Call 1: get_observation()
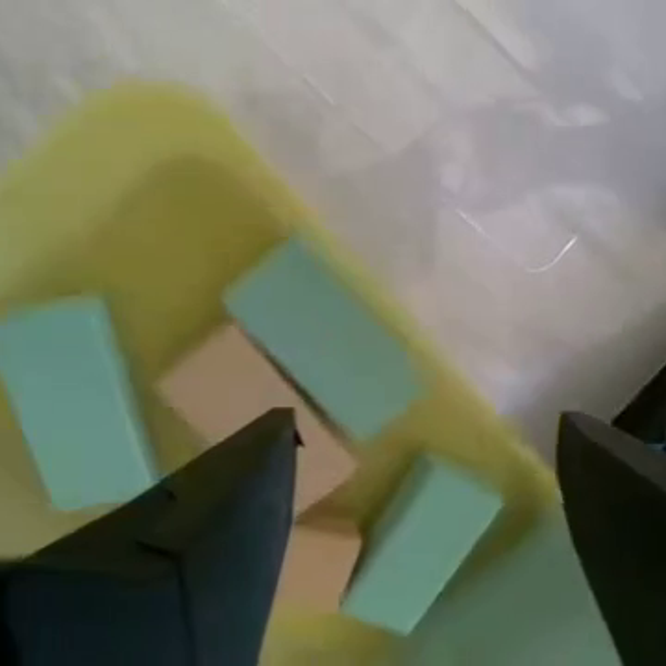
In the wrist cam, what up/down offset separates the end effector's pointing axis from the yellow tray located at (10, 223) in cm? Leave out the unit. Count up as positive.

2.6

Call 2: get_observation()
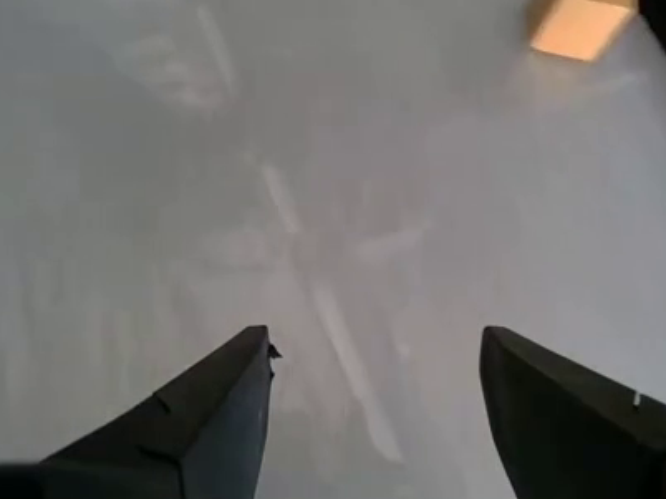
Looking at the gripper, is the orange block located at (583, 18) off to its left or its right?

right

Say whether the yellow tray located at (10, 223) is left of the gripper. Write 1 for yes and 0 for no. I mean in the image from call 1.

1

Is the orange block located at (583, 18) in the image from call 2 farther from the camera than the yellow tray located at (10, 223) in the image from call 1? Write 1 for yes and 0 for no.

1

